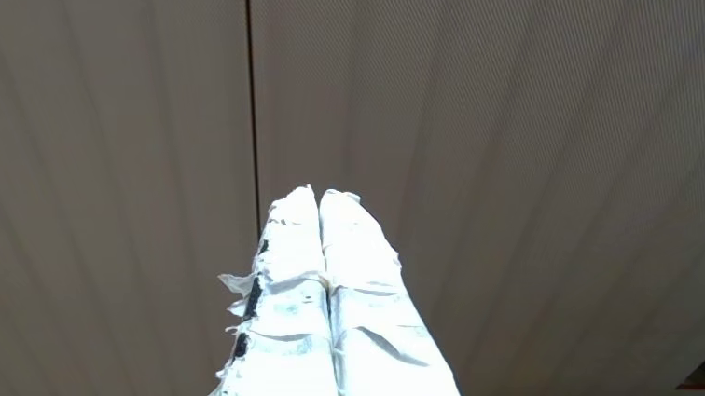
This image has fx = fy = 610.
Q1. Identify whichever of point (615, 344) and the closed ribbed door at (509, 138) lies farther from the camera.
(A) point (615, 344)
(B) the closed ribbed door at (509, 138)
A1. A

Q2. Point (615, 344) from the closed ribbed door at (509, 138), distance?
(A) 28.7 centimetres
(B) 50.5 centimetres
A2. A

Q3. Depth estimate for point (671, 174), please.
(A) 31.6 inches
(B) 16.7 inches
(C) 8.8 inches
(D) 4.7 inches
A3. B

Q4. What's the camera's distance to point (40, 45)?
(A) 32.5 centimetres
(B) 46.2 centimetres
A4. A

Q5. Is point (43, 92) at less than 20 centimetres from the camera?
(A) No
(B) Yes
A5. A

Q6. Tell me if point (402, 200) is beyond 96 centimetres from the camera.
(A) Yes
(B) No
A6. B

